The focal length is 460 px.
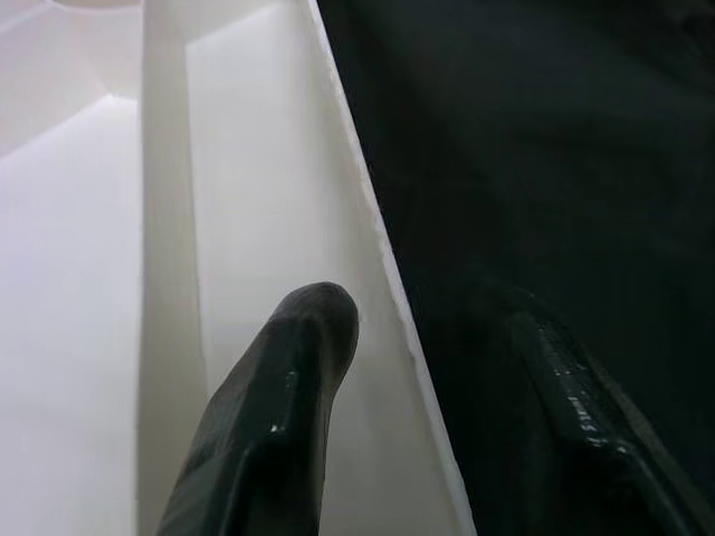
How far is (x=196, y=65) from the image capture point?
21.9cm

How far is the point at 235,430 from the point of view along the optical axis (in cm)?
5.7

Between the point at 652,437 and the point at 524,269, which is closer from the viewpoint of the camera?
the point at 652,437

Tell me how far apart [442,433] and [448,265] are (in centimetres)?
6.5

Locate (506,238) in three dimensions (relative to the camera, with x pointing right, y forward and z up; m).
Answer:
(0.047, 0.147, 0.010)

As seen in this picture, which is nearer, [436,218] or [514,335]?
[514,335]

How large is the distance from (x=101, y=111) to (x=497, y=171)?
0.188m

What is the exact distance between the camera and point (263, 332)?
3.05 inches

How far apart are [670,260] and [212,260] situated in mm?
151

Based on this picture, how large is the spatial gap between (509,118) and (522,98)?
0.011 m

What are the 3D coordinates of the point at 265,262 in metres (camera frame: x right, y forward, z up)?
(-0.034, 0.163, 0.003)

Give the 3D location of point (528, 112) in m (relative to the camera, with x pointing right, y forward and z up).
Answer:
(0.063, 0.169, 0.060)

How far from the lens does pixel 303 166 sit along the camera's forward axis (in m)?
0.179

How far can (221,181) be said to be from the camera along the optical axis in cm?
18.6

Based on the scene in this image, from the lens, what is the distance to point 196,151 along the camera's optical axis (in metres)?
0.195

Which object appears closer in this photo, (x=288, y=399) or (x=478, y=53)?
(x=288, y=399)

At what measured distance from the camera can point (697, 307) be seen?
0.411 feet

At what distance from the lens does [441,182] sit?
0.161 m

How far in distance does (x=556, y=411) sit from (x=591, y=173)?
0.115m

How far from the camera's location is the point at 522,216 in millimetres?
152
